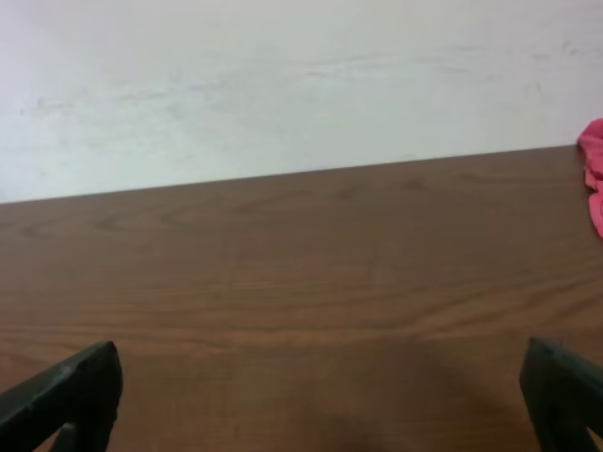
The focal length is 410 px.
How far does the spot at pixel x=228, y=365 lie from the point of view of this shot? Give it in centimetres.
31.6
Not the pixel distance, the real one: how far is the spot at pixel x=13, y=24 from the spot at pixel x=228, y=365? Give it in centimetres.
53.9
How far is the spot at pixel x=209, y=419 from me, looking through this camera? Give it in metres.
0.278
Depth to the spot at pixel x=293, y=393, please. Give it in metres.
0.287
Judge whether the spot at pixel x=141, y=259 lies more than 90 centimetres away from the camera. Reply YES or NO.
NO
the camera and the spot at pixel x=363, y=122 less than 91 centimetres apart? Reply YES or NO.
YES
